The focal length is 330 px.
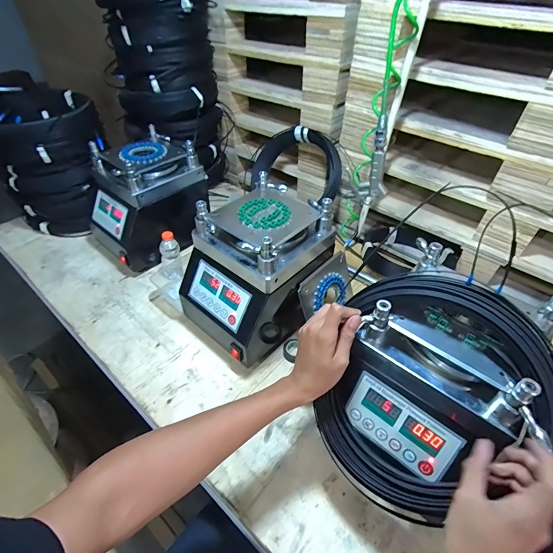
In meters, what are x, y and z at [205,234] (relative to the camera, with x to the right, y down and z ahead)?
(-0.144, -0.084, 0.658)

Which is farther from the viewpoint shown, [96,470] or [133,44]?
[133,44]

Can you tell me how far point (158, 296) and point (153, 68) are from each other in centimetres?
70.1

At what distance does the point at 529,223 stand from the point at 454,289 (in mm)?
526

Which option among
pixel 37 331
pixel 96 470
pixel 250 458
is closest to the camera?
pixel 96 470

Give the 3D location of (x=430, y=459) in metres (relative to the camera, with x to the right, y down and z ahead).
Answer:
(0.210, 0.250, 0.445)

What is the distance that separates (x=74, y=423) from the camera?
142.9 centimetres

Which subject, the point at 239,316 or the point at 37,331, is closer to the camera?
the point at 239,316

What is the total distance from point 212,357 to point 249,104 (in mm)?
1052

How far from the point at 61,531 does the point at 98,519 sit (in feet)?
0.103

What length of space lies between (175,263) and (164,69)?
62.6 centimetres

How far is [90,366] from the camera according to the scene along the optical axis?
1495 millimetres

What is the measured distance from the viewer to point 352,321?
1.445 feet

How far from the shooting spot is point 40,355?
1.469 m

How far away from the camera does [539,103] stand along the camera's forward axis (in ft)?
2.171

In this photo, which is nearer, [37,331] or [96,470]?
[96,470]

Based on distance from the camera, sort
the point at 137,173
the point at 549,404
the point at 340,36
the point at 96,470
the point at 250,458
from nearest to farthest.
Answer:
the point at 96,470 → the point at 549,404 → the point at 250,458 → the point at 137,173 → the point at 340,36

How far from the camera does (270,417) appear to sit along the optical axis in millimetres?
430

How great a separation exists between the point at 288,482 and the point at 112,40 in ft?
4.291

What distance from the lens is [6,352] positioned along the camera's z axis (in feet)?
4.960

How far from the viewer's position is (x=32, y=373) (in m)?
1.443

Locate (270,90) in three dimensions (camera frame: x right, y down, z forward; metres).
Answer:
(-0.021, -0.653, 1.143)

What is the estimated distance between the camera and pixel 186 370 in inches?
27.34
